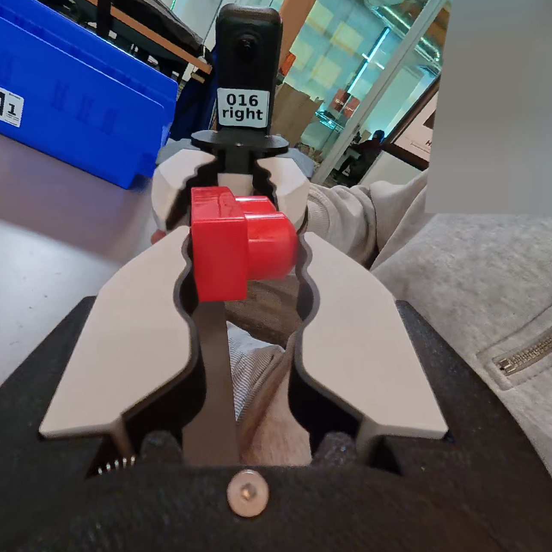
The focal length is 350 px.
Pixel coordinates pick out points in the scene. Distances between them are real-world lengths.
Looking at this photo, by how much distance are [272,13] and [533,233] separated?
216mm

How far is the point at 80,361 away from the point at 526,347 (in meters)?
0.22

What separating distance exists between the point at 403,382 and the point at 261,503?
0.04m

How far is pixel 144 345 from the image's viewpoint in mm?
78

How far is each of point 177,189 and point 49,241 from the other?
146mm

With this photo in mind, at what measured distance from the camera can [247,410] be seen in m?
0.29

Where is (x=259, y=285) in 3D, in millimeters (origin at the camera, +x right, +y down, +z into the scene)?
(-101, 46, 1944)

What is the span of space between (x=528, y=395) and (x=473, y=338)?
0.04 meters

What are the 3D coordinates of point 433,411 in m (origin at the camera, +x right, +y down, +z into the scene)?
(0.029, 0.025, 0.069)

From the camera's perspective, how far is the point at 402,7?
4898mm

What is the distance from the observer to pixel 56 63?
0.28 m

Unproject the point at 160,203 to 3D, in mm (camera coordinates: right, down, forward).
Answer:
(-58, -36, 167)

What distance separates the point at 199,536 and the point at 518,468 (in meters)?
0.05

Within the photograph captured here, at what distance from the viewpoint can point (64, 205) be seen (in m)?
0.29

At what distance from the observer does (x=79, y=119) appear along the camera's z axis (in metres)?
0.32

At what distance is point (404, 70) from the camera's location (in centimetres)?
429.2

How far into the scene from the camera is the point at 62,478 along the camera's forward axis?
5.5 cm

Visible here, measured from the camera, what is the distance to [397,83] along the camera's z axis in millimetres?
4298
